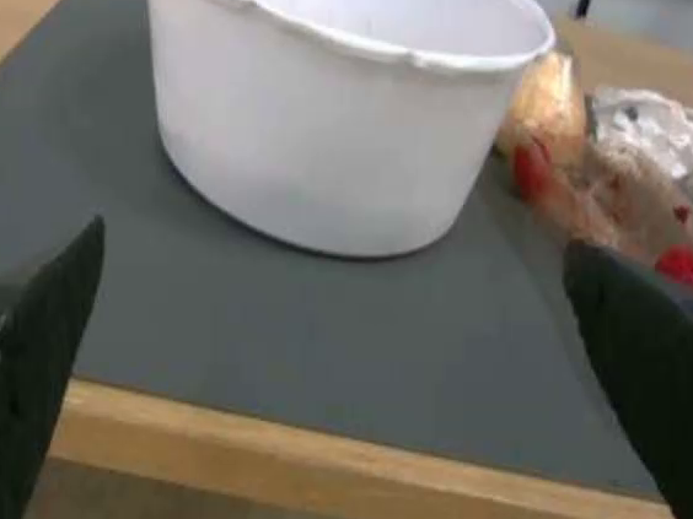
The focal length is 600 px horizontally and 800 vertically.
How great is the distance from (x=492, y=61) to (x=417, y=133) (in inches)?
1.49

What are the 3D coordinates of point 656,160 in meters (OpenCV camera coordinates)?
(0.222, -0.054, 0.454)

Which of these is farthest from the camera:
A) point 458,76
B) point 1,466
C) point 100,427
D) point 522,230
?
point 522,230

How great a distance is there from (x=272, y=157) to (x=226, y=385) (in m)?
0.08

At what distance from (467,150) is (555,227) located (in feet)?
0.36

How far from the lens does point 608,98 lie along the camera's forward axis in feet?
1.61

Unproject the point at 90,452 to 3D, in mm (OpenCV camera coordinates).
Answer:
(-97, 55, 218)

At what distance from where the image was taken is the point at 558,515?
238 mm

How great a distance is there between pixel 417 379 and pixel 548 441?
5.7cm

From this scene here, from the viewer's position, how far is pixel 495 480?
0.24 m

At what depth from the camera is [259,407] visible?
0.745 feet

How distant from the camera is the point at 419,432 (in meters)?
0.24

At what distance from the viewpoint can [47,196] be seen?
27.3cm

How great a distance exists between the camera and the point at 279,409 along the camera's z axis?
0.754 feet

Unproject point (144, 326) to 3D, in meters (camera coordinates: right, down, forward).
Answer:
(-0.082, 0.021, 0.237)

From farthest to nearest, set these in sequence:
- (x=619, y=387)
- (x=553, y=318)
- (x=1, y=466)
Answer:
(x=553, y=318) > (x=619, y=387) > (x=1, y=466)

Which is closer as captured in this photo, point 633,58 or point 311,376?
point 311,376

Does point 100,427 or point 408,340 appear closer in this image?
point 100,427

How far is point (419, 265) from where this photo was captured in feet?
1.04

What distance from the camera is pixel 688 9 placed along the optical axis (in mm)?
3163

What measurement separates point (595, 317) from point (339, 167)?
0.530ft

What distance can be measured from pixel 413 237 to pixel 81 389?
17.1 centimetres

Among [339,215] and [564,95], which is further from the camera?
[564,95]
